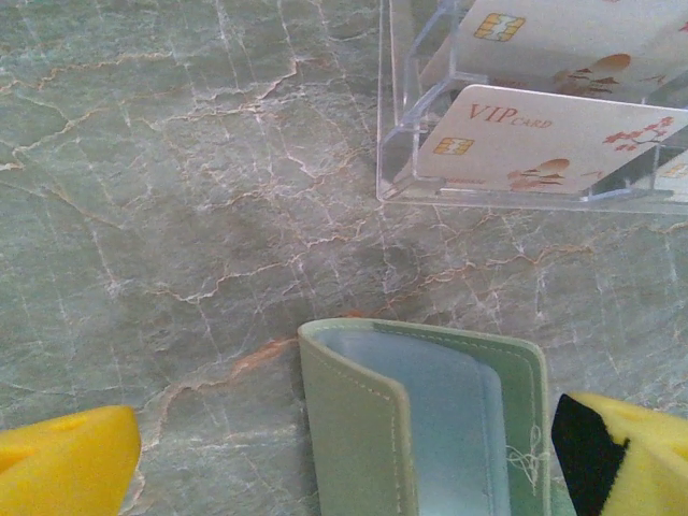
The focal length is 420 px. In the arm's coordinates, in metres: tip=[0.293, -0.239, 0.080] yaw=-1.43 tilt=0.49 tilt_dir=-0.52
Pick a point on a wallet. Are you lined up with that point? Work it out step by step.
Wallet: at (430, 419)
Spot straight below the gripper: (295, 348)
Gap right in the picture ≈ 0.037 m
Gap up in the picture ≈ -0.018 m
Picture right, in the arm's axes = (cos(yaw), sin(yaw)) = (cos(-1.43), sin(-1.43)) = (0.140, -0.990)
Picture up, in the arm's axes = (-sin(yaw), cos(yaw)) = (0.990, 0.140)
Move = gap right * picture right + gap up * picture up = 0.037 * (0.140, -0.990) + (-0.018) * (0.990, 0.140) = (-0.013, -0.039) m
Target = tip + move = (0.293, -0.239) + (-0.013, -0.039) = (0.280, -0.278) m
Length of the move = sqrt((-0.013)^2 + (-0.039)^2) = 0.041 m
Lined up (within 0.02 m)? 0.041 >= 0.02, so no
